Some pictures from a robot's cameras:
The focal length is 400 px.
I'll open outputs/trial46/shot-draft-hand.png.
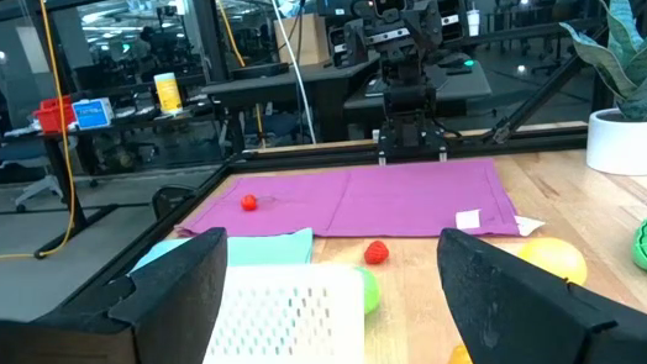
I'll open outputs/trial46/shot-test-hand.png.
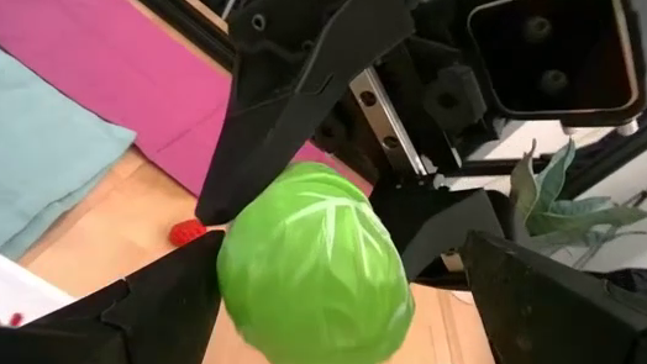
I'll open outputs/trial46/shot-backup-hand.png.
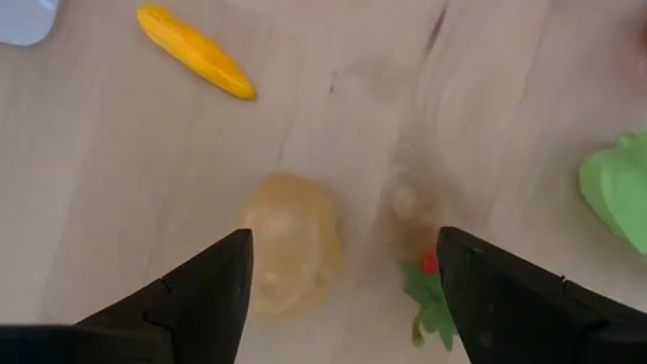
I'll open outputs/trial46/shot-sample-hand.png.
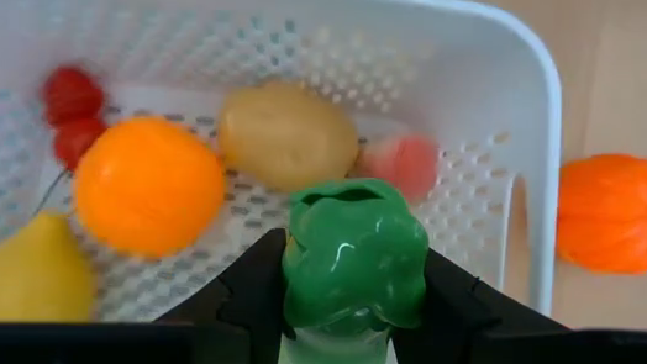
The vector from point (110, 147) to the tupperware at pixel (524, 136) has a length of 12.8 cm.
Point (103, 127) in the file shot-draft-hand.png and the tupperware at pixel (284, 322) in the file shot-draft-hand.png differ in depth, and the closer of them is the tupperware at pixel (284, 322) in the file shot-draft-hand.png.
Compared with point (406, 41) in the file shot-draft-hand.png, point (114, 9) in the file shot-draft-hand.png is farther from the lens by 281.7 cm.
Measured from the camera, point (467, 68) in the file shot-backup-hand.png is 17.7 cm away.
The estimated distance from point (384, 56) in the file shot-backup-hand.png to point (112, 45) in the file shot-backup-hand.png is 12.8 cm.
